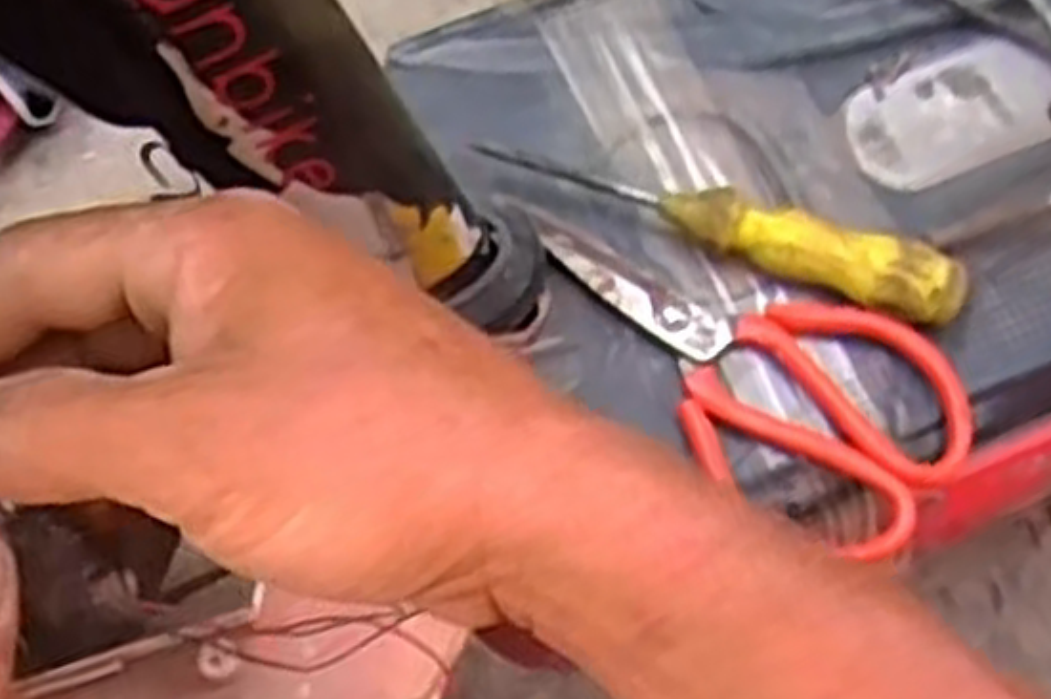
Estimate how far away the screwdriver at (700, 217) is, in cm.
54.9
